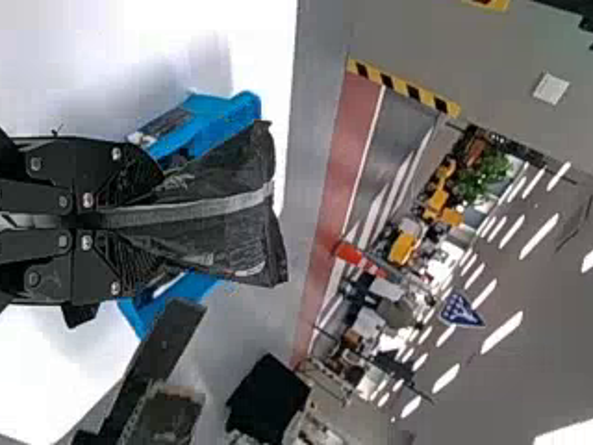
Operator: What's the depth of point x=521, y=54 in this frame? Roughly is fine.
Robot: 2.0 m
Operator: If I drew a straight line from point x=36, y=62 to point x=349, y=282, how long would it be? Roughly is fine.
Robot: 6.2 m
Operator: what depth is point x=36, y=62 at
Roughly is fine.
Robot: 0.3 m
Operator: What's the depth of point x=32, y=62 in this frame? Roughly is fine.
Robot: 0.3 m
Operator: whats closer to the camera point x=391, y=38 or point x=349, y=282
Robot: Point x=391, y=38
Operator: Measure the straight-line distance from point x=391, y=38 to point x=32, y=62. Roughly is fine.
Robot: 2.4 m
